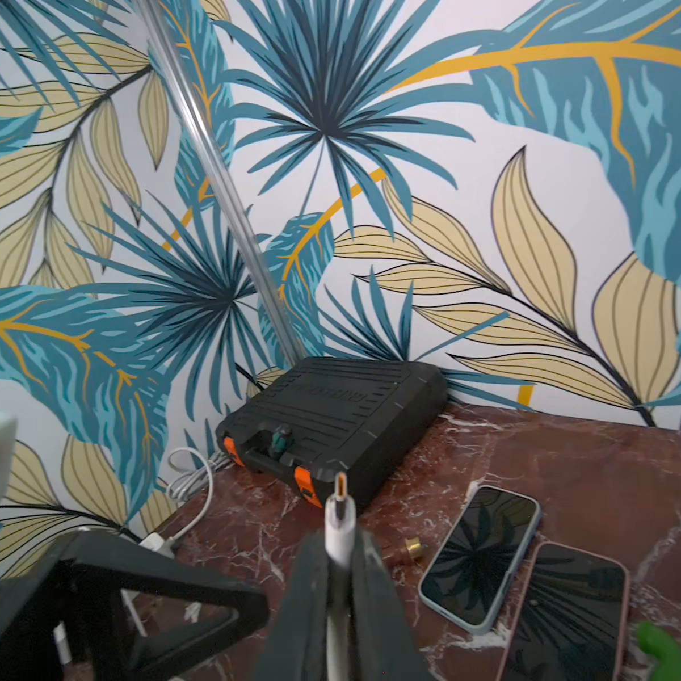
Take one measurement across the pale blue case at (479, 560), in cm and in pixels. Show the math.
Physical size ≈ 14.9 cm
Edge pixels: (449, 618), (516, 493)
Size in pixels = √((516 - 449)² + (618 - 493)²) = 142 px
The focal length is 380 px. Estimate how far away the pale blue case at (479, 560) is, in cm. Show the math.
Depth = focal length × physical size / size in pixels = 380 × 14.9 / 142 = 39.9 cm
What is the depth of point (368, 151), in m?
0.58
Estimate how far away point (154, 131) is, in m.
0.73
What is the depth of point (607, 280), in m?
0.45
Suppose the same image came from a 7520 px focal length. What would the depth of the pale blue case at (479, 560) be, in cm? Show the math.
Depth = focal length × physical size / size in pixels = 7520 × 14.9 / 142 = 789.1 cm
